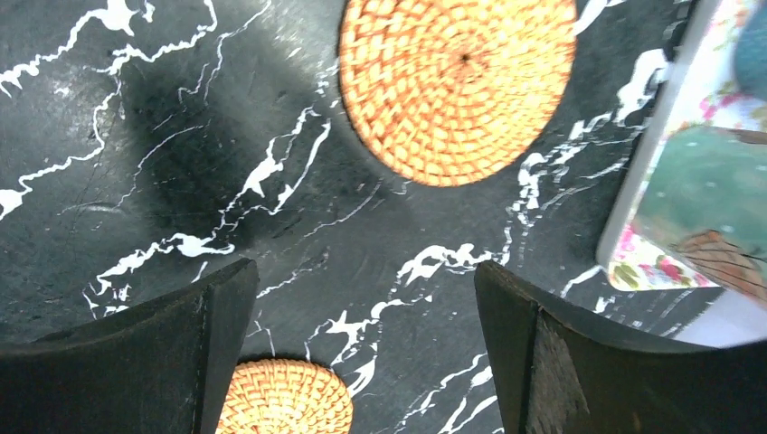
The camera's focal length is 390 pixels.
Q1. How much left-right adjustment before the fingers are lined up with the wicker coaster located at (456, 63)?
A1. 1.5 inches right

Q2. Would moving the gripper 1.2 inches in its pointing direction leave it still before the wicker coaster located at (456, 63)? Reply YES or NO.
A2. YES

